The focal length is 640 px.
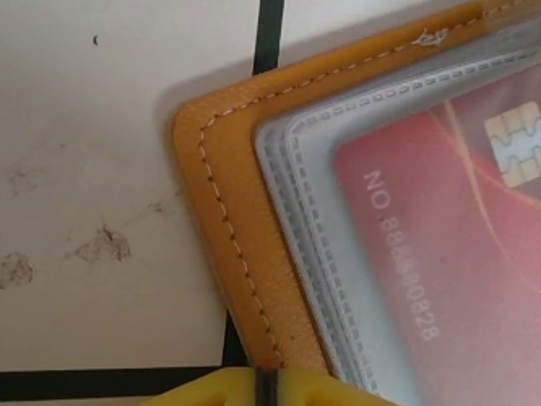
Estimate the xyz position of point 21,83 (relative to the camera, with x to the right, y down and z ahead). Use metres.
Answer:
(-0.032, -0.015, 0.081)

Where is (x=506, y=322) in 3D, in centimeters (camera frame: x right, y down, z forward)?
(3.6, 1.8, 9.9)

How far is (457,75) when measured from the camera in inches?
3.71

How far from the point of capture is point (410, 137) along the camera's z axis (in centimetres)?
9.2

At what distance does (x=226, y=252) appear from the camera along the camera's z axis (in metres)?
0.092

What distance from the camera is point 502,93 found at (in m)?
0.093

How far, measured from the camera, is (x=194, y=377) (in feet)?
0.311

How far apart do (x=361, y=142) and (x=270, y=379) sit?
1.37 inches

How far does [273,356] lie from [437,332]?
0.081 ft

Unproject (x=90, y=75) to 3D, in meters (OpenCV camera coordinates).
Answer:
(-0.024, -0.017, 0.084)

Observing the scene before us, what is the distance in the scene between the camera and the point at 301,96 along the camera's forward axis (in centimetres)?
9.3

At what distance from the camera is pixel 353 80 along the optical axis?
97 millimetres

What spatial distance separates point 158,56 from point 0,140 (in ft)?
0.078

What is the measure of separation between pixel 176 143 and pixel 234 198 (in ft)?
0.037

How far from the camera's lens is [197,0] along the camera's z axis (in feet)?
0.294

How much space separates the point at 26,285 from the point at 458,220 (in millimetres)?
61

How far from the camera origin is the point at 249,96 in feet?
0.297

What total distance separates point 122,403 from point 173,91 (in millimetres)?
44
